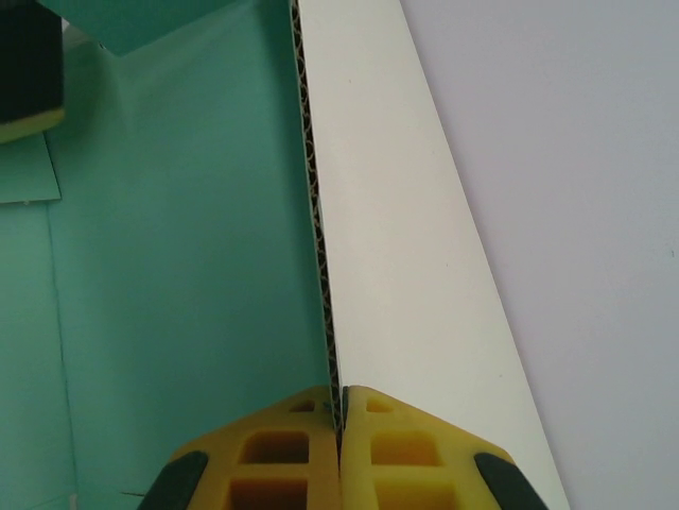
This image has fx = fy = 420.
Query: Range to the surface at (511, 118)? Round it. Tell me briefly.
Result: 46 cm.
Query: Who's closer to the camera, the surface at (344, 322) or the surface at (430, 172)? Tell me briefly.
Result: The surface at (344, 322) sits closer.
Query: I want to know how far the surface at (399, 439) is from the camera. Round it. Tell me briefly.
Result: Depth: 7 cm.
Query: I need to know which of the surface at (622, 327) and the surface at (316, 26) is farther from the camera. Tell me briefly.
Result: The surface at (622, 327).
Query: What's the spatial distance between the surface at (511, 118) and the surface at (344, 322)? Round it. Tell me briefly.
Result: 33 cm or so.
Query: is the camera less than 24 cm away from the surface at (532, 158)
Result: No.
